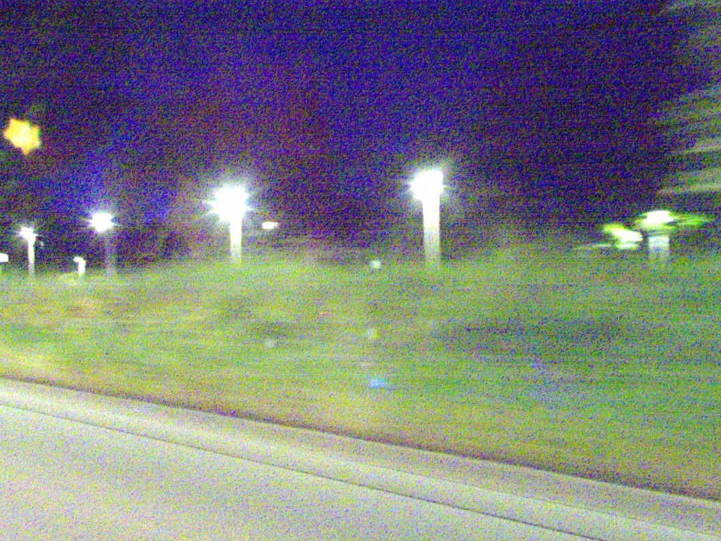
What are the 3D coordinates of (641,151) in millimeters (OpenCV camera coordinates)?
(12186, -5053, 31734)

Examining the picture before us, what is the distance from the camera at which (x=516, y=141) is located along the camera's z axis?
26722 mm

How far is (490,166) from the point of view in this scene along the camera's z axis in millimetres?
31034

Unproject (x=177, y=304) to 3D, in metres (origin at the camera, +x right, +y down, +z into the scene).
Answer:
(-3.06, 0.54, 11.31)

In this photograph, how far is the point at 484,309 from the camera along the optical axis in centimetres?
778

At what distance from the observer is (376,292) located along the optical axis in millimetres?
8371

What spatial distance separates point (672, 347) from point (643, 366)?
0.41 meters

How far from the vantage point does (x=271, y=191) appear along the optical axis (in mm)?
39442

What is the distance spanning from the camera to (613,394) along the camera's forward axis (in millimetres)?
6092

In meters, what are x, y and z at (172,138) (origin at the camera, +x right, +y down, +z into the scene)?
(-9.68, -6.61, 34.81)

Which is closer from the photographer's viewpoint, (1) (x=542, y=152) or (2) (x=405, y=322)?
(2) (x=405, y=322)

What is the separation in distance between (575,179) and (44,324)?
23.3 m

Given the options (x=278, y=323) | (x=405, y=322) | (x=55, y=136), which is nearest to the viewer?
(x=405, y=322)

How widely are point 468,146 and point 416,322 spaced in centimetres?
2265

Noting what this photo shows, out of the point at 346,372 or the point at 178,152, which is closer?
the point at 346,372

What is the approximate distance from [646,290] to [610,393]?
1.48m

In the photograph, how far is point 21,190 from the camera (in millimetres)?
16557

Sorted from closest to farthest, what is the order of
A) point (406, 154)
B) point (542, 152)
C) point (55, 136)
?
1. point (55, 136)
2. point (542, 152)
3. point (406, 154)

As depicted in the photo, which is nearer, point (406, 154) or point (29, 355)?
point (29, 355)

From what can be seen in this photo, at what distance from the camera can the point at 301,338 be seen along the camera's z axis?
8.70 metres

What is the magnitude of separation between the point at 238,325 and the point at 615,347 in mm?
5207

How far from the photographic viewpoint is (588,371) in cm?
636

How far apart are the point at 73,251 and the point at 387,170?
2976cm
